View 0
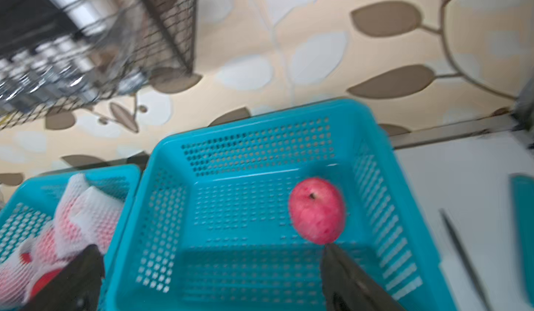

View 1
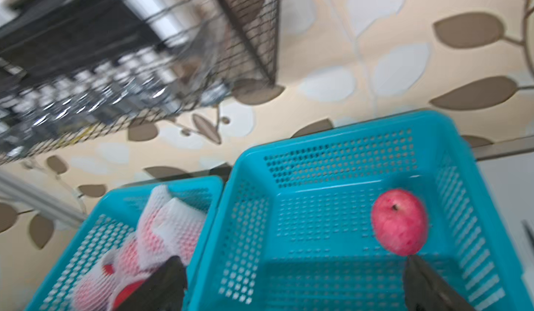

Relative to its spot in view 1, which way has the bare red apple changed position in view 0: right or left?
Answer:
left
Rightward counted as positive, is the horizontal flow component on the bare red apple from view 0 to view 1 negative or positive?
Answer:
positive
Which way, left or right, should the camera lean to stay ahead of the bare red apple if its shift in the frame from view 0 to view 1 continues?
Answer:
right
